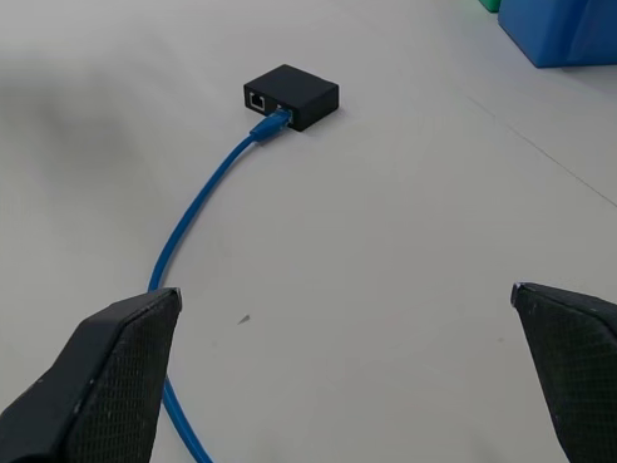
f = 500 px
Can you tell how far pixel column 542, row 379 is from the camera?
9.3 cm
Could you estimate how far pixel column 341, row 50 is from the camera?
42.6 cm
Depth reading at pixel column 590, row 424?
7.6 cm
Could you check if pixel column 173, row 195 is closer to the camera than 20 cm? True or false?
false
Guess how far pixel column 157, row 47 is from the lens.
43.0 cm
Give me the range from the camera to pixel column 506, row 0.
45.5 cm
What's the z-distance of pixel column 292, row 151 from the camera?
32.2 cm
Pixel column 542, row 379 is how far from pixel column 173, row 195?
23.9 cm
